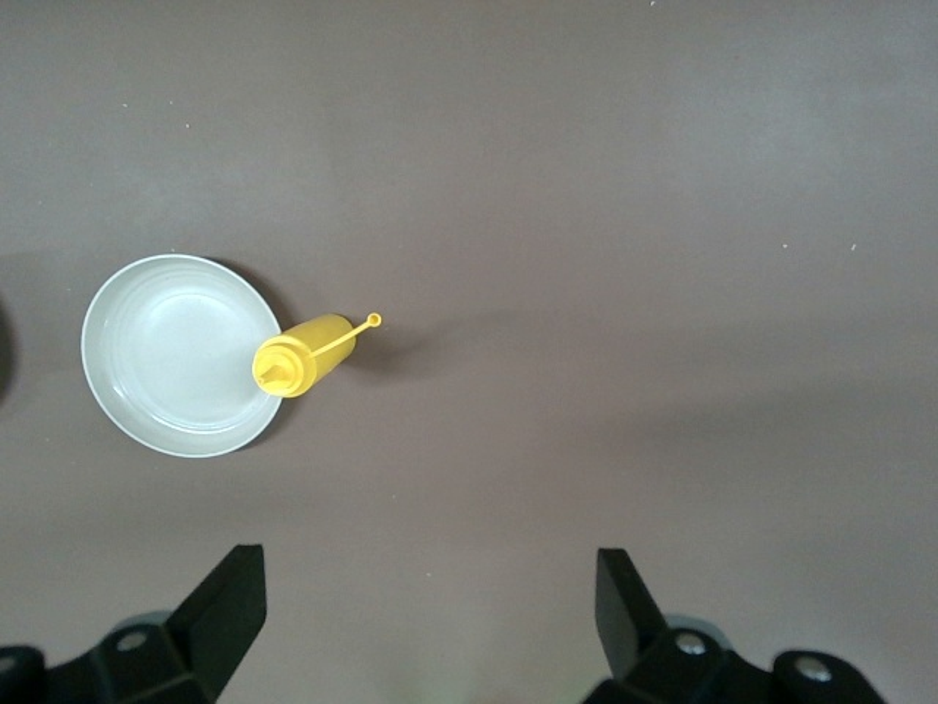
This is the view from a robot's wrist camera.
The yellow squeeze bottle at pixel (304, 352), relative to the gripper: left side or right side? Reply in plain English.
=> Horizontally, the yellow squeeze bottle at pixel (304, 352) is offset from the gripper to the left.
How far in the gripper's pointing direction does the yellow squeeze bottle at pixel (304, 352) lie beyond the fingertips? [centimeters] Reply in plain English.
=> Counting only the direction the gripper points, the yellow squeeze bottle at pixel (304, 352) is ahead of the jaw tips by 26.4 centimeters.
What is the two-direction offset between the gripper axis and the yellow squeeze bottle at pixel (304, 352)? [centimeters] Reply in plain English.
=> To line the gripper up with the yellow squeeze bottle at pixel (304, 352) in its own frame, it should move 11.2 centimeters left and 3.1 centimeters up.
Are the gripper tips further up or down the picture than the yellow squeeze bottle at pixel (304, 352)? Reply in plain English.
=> In the picture, the gripper tips appear further down.
